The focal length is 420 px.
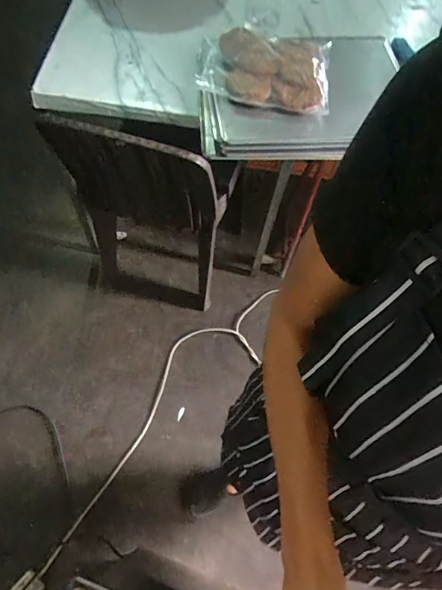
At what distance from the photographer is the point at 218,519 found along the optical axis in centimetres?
117.2

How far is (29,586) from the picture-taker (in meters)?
1.059

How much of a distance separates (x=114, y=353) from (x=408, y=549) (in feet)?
3.653

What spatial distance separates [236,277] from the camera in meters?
1.556

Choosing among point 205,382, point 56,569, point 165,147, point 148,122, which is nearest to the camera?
point 165,147

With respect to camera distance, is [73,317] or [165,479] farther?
[73,317]

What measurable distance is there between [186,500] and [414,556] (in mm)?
899

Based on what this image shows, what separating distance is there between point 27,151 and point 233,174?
0.650 meters

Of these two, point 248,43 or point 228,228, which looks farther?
point 228,228

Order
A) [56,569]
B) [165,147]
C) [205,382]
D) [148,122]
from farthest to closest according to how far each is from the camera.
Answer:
[205,382] → [56,569] → [148,122] → [165,147]

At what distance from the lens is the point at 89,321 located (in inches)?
56.31

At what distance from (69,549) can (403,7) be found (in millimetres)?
1829

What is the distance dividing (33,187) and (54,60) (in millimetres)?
637

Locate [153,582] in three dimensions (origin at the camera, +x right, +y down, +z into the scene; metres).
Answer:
(-0.170, 0.725, 1.054)

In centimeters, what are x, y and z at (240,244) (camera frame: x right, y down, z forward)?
(7.3, -18.6, 155.6)

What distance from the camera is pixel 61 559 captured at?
1097 millimetres

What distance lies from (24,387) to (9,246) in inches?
21.73

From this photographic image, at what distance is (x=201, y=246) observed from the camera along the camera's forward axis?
4.875ft

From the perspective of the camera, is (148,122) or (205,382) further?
(205,382)

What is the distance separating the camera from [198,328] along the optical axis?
143.7 centimetres

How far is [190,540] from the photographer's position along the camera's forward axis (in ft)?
3.711

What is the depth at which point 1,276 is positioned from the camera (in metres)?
1.595

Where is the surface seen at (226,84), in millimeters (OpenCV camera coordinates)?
(12, -459, 924)
